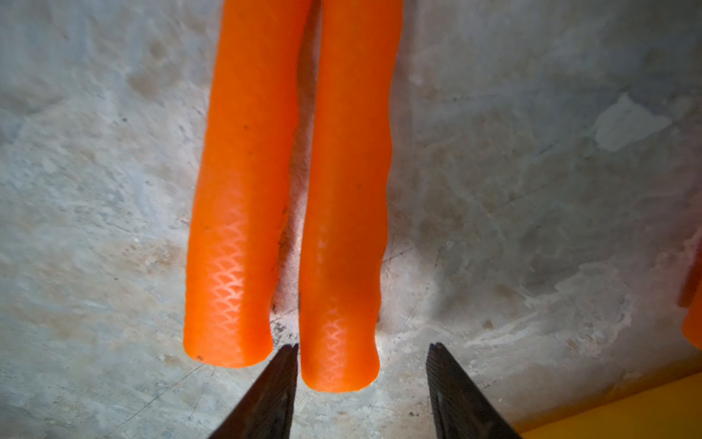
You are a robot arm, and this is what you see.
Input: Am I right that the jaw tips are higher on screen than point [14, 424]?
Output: yes
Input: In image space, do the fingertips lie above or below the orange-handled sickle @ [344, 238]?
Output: below
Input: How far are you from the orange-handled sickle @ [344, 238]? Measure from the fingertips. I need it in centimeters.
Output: 5.0 cm
